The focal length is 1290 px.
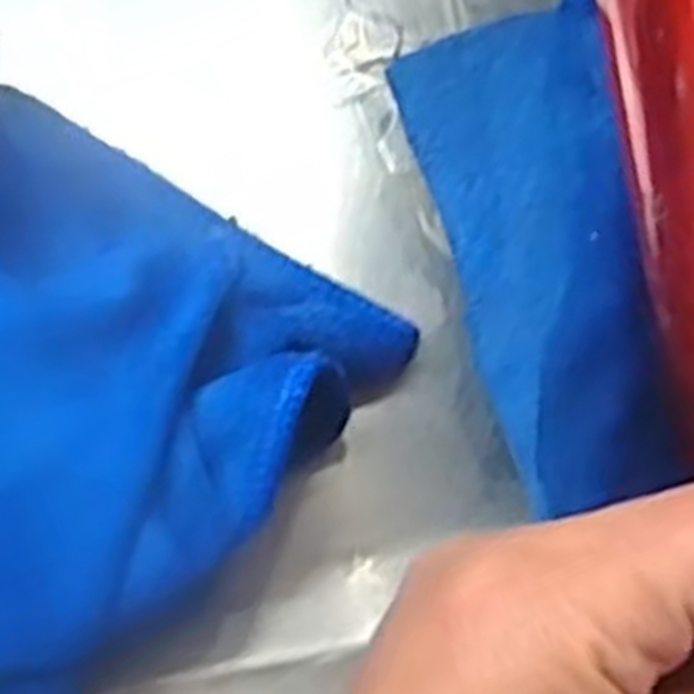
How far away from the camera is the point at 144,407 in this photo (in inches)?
10.77

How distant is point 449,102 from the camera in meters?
0.310

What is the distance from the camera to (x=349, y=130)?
0.329 m

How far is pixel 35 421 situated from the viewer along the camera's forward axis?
27.0 cm

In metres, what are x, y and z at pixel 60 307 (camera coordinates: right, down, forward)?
(-0.061, -0.008, 0.276)

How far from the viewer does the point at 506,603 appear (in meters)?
0.174

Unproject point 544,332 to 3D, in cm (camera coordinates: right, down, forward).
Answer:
(4.4, -0.3, 28.6)

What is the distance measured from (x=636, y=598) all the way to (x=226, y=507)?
0.122 m

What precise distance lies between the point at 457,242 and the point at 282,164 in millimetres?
53

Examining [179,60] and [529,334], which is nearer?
[529,334]

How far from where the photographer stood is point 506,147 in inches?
11.96

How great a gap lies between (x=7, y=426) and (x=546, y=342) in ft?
0.384

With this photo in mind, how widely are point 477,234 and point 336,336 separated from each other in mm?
41

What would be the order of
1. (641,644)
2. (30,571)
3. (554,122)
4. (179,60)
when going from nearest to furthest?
(641,644), (30,571), (554,122), (179,60)

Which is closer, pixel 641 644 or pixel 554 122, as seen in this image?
pixel 641 644

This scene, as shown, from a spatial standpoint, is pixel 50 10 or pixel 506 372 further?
pixel 50 10

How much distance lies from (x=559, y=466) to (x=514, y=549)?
9.6 centimetres

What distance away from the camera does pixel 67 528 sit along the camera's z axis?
27.1cm

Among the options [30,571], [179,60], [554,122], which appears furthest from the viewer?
[179,60]

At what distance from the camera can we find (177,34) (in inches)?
13.10

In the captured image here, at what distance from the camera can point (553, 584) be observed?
0.573 feet

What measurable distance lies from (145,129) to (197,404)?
0.088 metres

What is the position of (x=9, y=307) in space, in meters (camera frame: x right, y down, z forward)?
(-0.072, -0.008, 0.275)
